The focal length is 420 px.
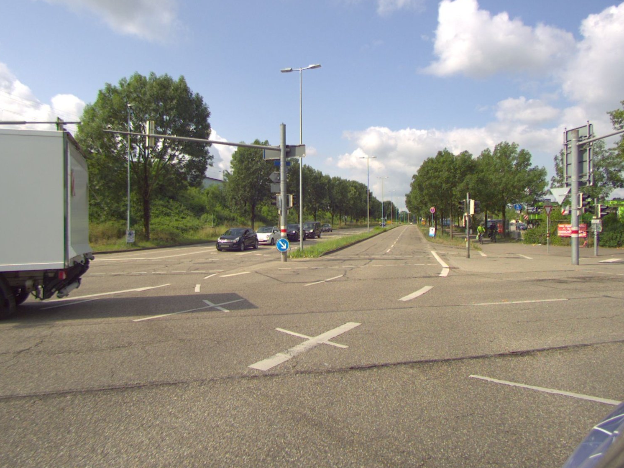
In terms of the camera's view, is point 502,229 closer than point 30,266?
No

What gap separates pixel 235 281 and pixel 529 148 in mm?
40377

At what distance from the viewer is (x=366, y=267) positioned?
17.5m

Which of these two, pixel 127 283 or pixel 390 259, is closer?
pixel 127 283

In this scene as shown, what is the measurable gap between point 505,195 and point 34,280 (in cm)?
4510

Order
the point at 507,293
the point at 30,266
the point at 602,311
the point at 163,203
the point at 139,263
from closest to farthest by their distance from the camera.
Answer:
the point at 30,266 < the point at 602,311 < the point at 507,293 < the point at 139,263 < the point at 163,203

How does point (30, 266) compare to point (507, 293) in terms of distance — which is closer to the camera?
point (30, 266)

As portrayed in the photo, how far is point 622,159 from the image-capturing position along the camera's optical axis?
31254 millimetres

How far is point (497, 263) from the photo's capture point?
2003cm

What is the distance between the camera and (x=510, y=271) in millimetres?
16422

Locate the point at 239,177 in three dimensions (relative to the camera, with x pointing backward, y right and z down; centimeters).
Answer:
(-5145, -913, -688)

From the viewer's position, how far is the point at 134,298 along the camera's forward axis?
31.1ft

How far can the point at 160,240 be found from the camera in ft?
112

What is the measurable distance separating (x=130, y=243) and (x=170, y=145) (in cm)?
778

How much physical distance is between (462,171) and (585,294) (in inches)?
1306

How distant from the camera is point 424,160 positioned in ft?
135

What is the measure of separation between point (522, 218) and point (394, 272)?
31727mm

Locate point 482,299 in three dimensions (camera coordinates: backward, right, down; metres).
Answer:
(-9.93, 3.84, 1.42)

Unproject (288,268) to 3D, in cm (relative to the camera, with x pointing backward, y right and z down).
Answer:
(-1639, -94, 132)

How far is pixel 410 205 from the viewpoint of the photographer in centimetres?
7419

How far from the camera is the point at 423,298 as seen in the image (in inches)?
388

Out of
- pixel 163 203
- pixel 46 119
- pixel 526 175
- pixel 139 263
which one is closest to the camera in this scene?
pixel 46 119

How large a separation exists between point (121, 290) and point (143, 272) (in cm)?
414
